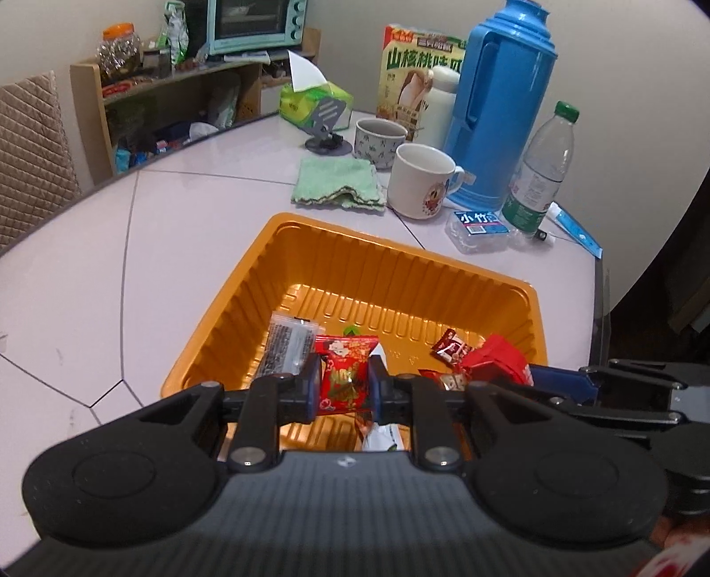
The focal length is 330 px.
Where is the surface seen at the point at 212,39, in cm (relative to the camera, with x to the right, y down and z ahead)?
(-45.0, -80.7, 82.5)

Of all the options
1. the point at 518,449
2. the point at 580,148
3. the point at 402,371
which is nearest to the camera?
the point at 518,449

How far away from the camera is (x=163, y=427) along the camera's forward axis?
0.063m

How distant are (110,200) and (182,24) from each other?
0.900 m

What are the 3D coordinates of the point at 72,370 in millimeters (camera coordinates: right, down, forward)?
(-265, 87, 230)

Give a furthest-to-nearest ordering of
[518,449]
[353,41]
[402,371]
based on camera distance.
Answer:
[353,41] → [402,371] → [518,449]

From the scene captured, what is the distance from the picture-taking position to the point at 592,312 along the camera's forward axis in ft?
1.277

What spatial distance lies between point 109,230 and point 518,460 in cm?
48.1

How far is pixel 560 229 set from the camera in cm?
52.6

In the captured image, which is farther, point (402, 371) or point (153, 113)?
point (153, 113)

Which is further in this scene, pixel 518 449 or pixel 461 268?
pixel 461 268

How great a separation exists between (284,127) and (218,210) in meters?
0.312

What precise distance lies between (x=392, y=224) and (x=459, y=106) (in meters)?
0.198

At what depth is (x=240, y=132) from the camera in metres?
0.593

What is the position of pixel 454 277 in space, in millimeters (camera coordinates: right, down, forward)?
(103, -3, 305)

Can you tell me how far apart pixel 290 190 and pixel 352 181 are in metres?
0.091

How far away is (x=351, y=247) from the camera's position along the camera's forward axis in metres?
0.312

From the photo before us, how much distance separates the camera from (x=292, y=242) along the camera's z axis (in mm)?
320

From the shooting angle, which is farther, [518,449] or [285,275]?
[285,275]

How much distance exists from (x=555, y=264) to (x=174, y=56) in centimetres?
129.6

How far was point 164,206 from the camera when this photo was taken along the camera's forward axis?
0.409 m

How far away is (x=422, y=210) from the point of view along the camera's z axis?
433 mm

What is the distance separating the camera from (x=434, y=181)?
1.303 feet
